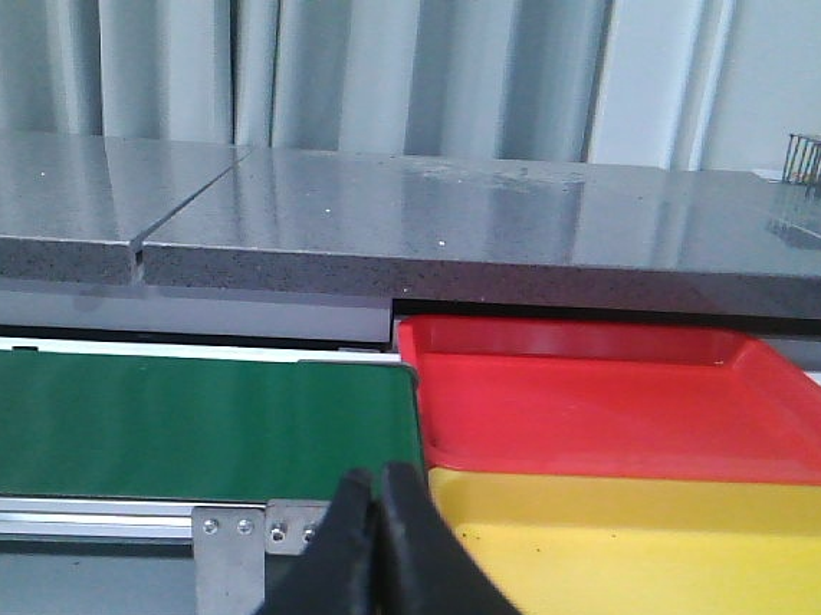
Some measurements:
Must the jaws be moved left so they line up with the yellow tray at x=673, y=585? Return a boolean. false
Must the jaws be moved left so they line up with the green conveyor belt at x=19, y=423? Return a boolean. true
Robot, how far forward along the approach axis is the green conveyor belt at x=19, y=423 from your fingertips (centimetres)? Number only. 23.7
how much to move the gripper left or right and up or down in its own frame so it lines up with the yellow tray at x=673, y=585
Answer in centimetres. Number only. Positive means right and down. 15.6, 19.2
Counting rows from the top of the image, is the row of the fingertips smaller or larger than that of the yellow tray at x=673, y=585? smaller
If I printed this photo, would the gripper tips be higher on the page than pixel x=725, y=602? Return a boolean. true
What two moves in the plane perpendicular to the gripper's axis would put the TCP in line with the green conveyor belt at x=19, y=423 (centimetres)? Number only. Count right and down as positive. -19.2, 10.9
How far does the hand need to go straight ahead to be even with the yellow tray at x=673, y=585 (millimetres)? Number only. 213
